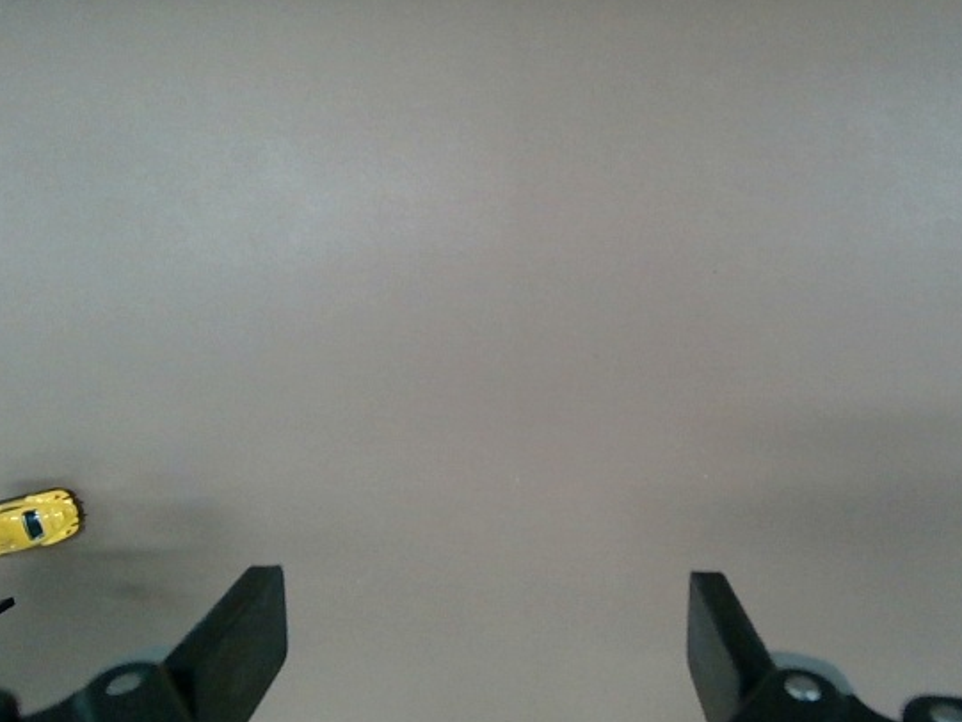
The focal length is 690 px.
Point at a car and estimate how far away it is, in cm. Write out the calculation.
Location: (22, 523)
Endpoints: (15, 498), (26, 550)
Apparent size = √((26 − 15)² + (550 − 498)²) = 53 px
Real size ≈ 4.6 cm
Distance = focal length × real size / apparent size = 690 × 4.6 / 53 = 59.9 cm
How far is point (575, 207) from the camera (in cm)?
56.6
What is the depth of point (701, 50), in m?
0.548
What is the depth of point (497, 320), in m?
0.578
